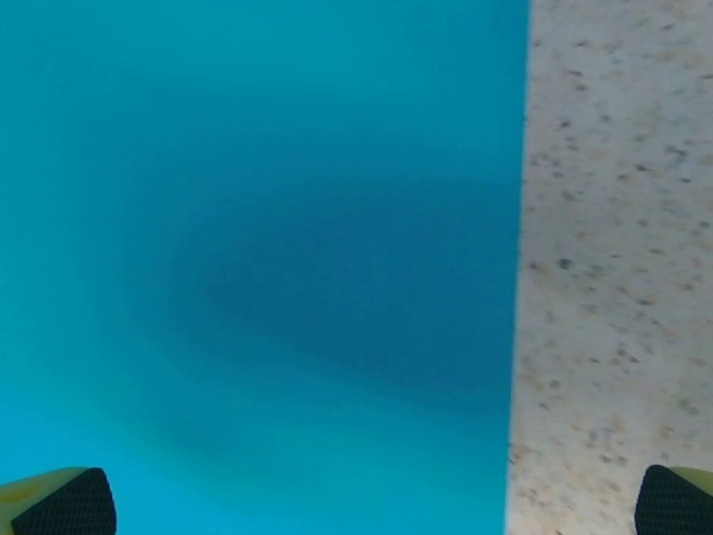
<question>camera to the spot at (657, 367) distance pls
Give it in centimeters.</question>
<answer>roughly 14.3 cm</answer>
<question>What's the camera depth reading for the spot at (146, 52) (centimeters)?</question>
<answer>roughly 14.0 cm</answer>
<question>Give me the range from the camera to the spot at (545, 7). Give it in centimeters.</question>
<answer>roughly 14.8 cm</answer>
<question>Between the spot at (611, 103) and the spot at (657, 367), what's the distance (centimeters)?</question>
<answer>roughly 7.2 cm</answer>
